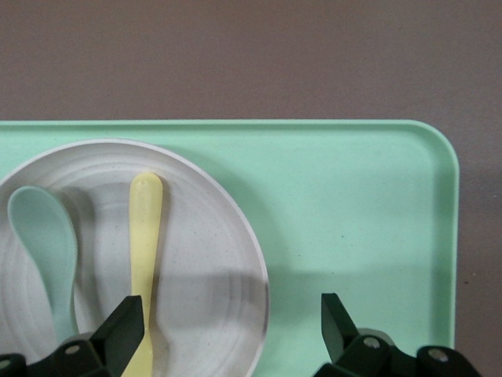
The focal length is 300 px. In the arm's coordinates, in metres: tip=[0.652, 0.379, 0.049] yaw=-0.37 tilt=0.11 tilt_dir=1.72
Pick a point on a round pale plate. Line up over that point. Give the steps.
Round pale plate: at (209, 298)
Spot straight below the gripper: (239, 277)
Offset right in the picture ~ -0.021 m
Offset up in the picture ~ -0.016 m
Picture right, in the arm's axes = (cos(yaw), sin(yaw)) = (cos(-0.37), sin(-0.37)) = (0.932, -0.362)
Picture up, in the arm's axes = (-sin(yaw), cos(yaw)) = (0.362, 0.932)
Move = offset right * picture right + offset up * picture up = -0.021 * (0.932, -0.362) + (-0.016) * (0.362, 0.932) = (-0.025, -0.007) m
Target = tip + move = (0.652, 0.379) + (-0.025, -0.007) = (0.627, 0.372) m
Length of the move = sqrt((-0.025)**2 + (-0.007)**2) = 0.026 m
Already lined up (within 0.02 m)? 0.026 >= 0.02, so no
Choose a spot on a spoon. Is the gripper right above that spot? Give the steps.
Spoon: at (39, 217)
Spot straight below the gripper: (239, 277)
Offset right in the picture ~ -0.125 m
Offset up in the picture ~ 0.042 m
Picture right, in the arm's axes = (cos(yaw), sin(yaw)) = (cos(-0.37), sin(-0.37)) = (0.932, -0.362)
Picture up, in the arm's axes = (-sin(yaw), cos(yaw)) = (0.362, 0.932)
Move = offset right * picture right + offset up * picture up = -0.125 * (0.932, -0.362) + 0.042 * (0.362, 0.932) = (-0.101, 0.084) m
Target = tip + move = (0.652, 0.379) + (-0.101, 0.084) = (0.551, 0.463) m
Length of the move = sqrt((-0.101)**2 + 0.084**2) = 0.131 m
Lined up (within 0.02 m)? 0.131 >= 0.02, so no
